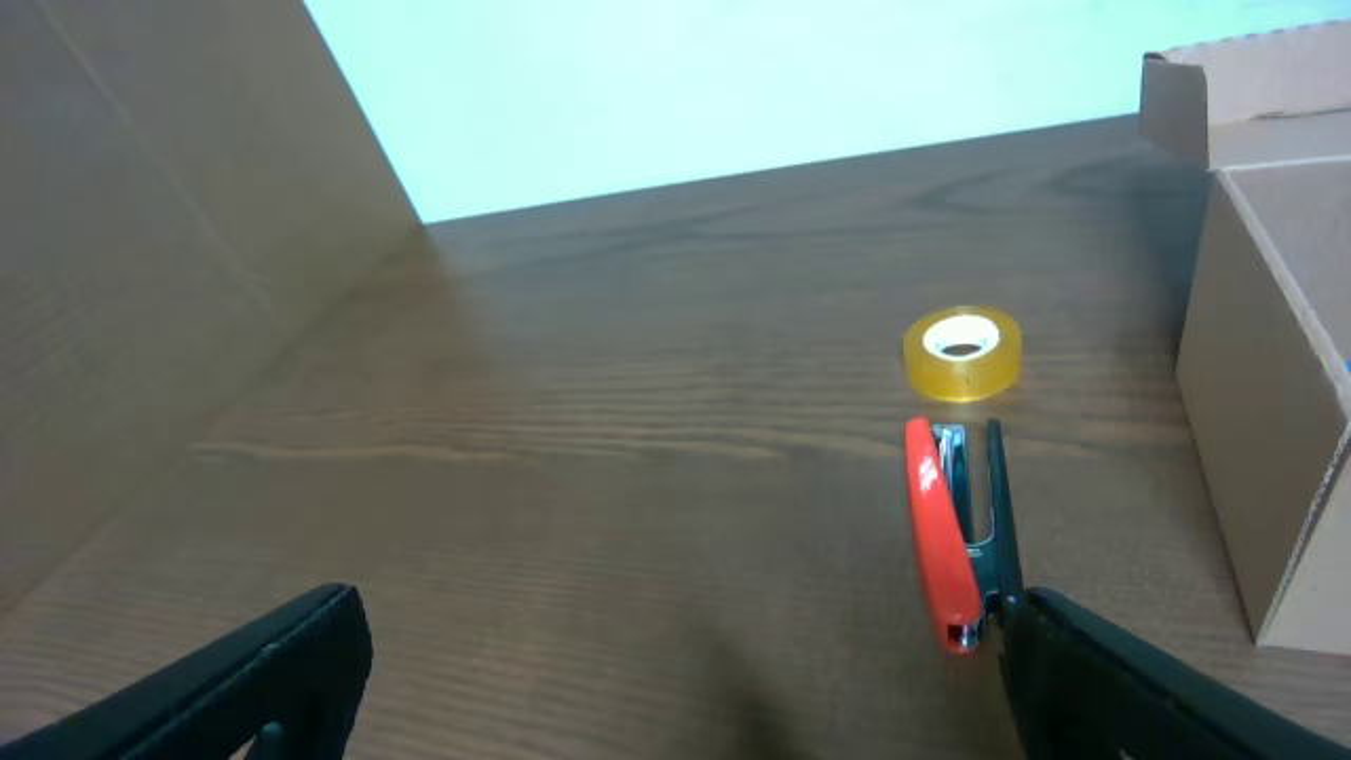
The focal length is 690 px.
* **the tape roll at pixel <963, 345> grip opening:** 5.3 cm.
